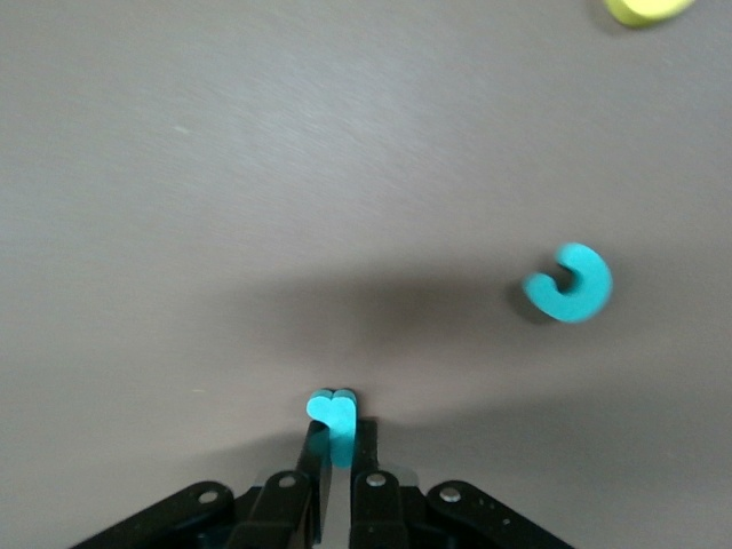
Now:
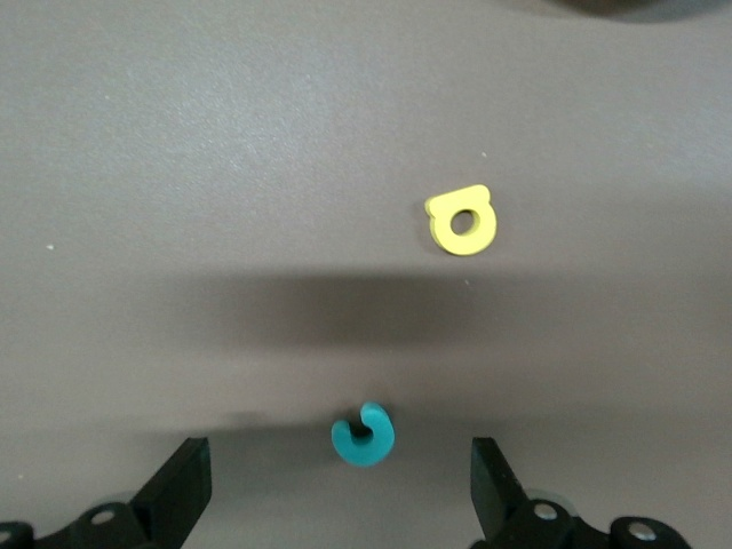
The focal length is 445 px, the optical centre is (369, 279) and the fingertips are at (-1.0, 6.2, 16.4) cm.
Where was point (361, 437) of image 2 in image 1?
[565, 288]
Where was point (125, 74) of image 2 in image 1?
out of view
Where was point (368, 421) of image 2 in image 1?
[571, 261]
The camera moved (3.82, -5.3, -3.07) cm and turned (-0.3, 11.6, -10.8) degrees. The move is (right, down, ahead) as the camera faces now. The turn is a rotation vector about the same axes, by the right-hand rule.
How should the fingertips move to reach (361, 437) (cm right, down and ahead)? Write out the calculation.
Same point in image 1: (565, 288)
Lens distortion: small
With the camera's turn undone = (565, 288) rotated by (0.3, -11.6, 10.8) degrees = (461, 311)
Shift in y = 311 - 437 = -126 px
Pixels from centre = 311 - 279 = 32 px
Depth = (focal length * move down - pixels from centre * move ahead) / shift = (445 * (-5.3) - 32 * (-3.07)) / (-126) = (-2358.5 - (-98.24)) / (-126) = -2260.26 / (-126) = 17.9 cm
Right of the camera = (x - centre x) * depth / focal length = (361 - 369) * 17.9 / 445 = -0.3 cm
Down from the camera = (y - centre y) * depth / focal length = (437 - 279) * 17.9 / 445 = 6.4 cm
From the fingertips = (right, down, depth) - fingertips = (-0.3, 6.4, 17.9) - (-1.0, 6.2, 16.4) = (0.7, 0.2, 1.5) cm
Between the fingers? maybe
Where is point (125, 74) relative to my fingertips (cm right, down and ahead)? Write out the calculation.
Same point in image 1: out of view, so can't triangulate
Depth: about 15.7 cm
Right of the camera = (x - centre x) * depth / focal length = (125 - 369) * 15.7 / 445 = -8.6 cm
Down from the camera = (y - centre y) * depth / focal length = (74 - 279) * 15.7 / 445 = -7.2 cm
From the fingertips = (right, down, depth) - fingertips = (-8.6, -7.2, 15.7) - (-1.0, 6.2, 16.4) = (-7.6, -13.4, -0.7) cm
Between the fingers? no
